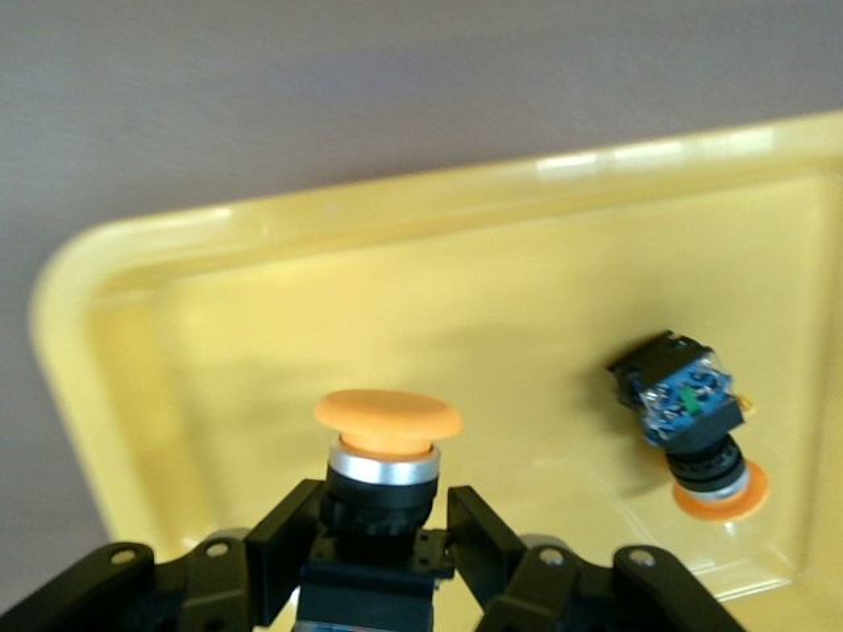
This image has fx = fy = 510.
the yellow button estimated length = 4cm.
